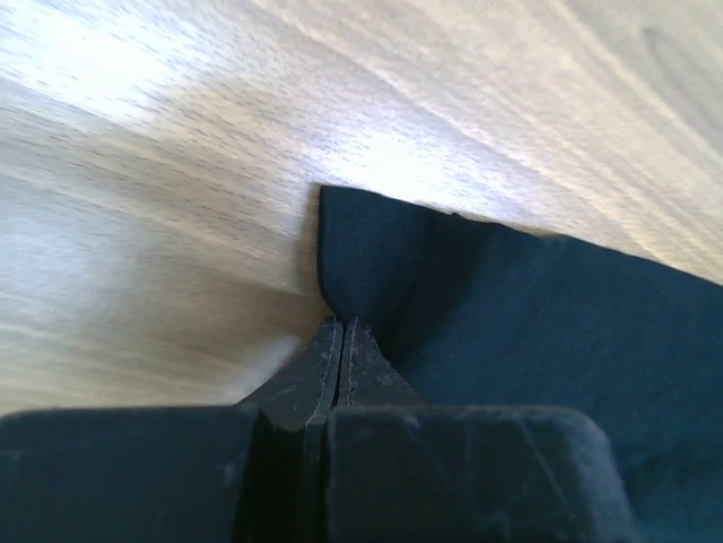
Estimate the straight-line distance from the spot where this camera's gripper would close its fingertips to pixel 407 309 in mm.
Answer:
29

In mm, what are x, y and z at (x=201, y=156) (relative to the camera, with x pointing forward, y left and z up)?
(126, 47, 35)

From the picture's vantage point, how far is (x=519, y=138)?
163 mm

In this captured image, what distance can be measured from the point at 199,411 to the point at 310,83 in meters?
0.119

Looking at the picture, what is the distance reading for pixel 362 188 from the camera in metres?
0.147

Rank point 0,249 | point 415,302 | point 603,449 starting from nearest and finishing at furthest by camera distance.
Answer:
point 603,449, point 0,249, point 415,302

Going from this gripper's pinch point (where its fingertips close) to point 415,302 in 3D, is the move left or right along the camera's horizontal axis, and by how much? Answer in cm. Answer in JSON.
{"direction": "right", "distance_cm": 2.5}

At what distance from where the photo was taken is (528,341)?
7.57 inches

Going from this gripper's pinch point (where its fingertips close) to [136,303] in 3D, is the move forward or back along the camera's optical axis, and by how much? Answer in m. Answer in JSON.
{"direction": "back", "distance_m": 0.018}

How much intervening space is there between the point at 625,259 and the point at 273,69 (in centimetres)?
17.1

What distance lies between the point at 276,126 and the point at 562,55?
0.356 ft

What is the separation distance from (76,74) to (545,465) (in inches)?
5.24

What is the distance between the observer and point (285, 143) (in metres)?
0.134

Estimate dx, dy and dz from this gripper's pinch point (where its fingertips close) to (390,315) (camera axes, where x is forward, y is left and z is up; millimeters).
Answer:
(18, -15, 2)

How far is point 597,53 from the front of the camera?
0.165m

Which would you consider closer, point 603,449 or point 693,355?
point 603,449

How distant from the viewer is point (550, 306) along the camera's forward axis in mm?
191

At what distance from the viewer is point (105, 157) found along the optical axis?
0.386 ft

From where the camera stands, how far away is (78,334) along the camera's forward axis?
12.8 centimetres

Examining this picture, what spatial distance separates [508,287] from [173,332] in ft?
0.409

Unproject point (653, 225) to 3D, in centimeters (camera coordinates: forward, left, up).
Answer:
(20.4, -13.5, 2.4)

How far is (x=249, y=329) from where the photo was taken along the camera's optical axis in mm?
147

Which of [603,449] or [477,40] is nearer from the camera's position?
[603,449]

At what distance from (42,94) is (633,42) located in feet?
0.655

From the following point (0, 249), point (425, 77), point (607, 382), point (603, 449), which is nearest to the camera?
point (603, 449)

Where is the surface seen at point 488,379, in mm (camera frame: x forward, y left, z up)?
(190, -53, -44)
